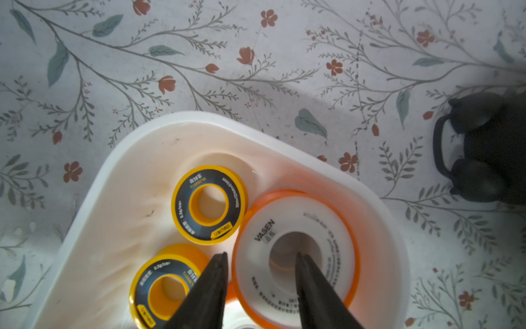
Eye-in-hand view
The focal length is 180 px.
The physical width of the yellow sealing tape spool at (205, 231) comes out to 5 centimetres.
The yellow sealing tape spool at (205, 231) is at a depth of 14 centimetres.
